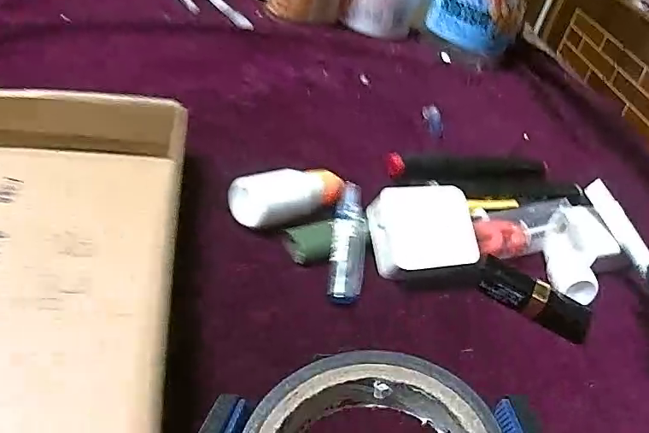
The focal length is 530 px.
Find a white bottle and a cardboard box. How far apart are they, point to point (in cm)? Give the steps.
White bottle: pixel (281, 199), depth ≈ 27.1 cm
Cardboard box: pixel (42, 125), depth ≈ 25.2 cm
Offset across the image ≈ 15.0 cm
Depth offset = 27.1 − 25.2 = 1.9 cm
Distance = √(offset across the image² + depth offset²) = √(15.0² + 1.9²) = 15.1 cm
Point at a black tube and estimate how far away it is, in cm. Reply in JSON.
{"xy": [533, 295], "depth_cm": 28.1}
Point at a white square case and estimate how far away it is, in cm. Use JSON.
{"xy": [422, 233], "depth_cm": 27.1}
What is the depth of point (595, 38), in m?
1.207
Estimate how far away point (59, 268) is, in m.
0.220
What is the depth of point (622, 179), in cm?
46.6
